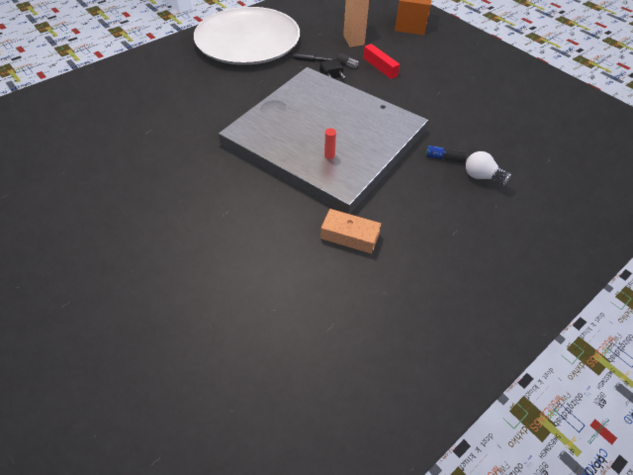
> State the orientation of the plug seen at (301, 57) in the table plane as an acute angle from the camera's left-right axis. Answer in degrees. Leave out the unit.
11
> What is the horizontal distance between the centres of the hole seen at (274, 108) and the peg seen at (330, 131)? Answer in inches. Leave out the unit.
4.7
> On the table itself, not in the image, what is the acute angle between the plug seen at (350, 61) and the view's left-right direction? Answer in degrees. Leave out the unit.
38
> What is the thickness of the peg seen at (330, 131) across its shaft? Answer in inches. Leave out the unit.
0.5
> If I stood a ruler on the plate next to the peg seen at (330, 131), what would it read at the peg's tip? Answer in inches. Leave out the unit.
1.5
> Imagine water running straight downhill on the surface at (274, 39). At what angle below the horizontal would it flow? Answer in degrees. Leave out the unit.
0
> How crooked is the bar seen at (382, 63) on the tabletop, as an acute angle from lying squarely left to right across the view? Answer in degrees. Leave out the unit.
55
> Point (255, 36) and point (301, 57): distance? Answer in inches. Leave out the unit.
4.0
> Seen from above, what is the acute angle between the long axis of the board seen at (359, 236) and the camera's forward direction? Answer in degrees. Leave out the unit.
71
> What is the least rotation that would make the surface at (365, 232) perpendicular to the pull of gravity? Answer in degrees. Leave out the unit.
0
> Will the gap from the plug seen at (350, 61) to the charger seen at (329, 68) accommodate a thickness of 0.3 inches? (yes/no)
yes
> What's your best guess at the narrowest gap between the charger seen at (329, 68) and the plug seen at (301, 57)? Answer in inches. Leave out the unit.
0.6
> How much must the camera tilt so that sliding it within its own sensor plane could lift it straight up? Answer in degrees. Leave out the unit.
52
